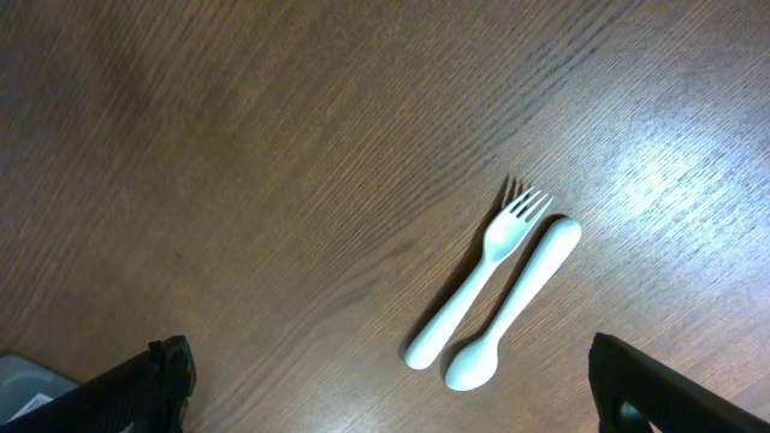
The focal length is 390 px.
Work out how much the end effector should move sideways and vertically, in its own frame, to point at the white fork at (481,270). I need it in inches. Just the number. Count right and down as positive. (2.6, 2.8)
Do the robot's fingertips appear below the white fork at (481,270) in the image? yes
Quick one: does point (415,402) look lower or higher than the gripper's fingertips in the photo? lower
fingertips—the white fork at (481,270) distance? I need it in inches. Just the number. 7.1
